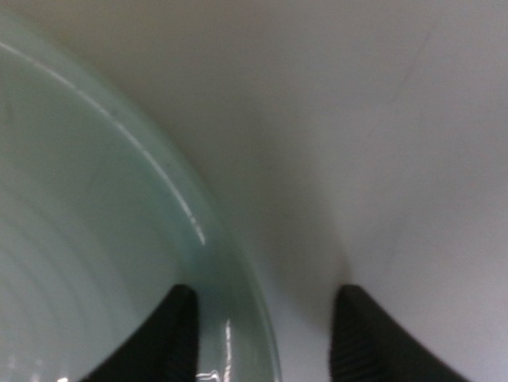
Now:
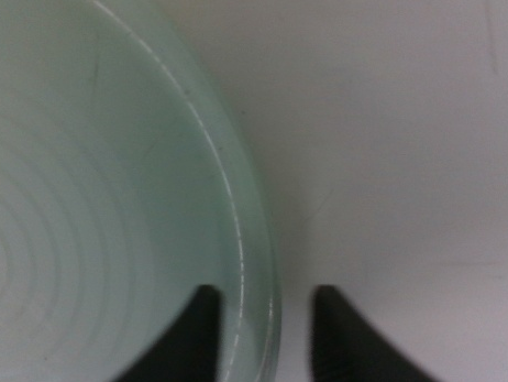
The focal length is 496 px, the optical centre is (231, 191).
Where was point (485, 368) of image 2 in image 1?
out of view
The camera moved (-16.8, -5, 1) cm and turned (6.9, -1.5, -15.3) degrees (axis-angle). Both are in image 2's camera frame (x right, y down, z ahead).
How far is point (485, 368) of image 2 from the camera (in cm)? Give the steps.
Same point in image 1: out of view, so can't triangulate
Depth ≈ 11.9 cm
